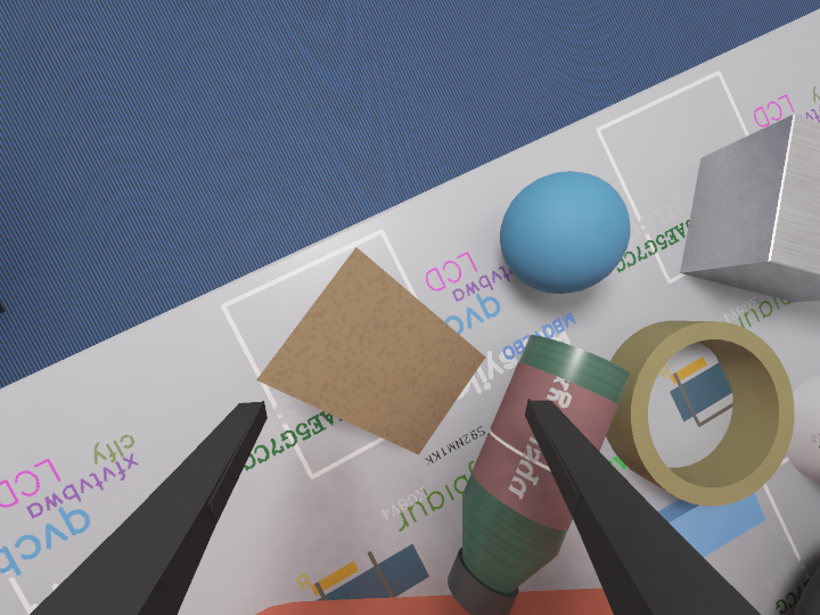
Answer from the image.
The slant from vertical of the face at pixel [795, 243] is 90°.
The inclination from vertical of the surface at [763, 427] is 0°.
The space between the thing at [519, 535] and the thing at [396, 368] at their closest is 0.7 inches.
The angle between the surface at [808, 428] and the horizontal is 89°.
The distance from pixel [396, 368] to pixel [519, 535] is 3.4 inches.
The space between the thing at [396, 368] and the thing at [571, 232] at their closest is 1.6 inches.
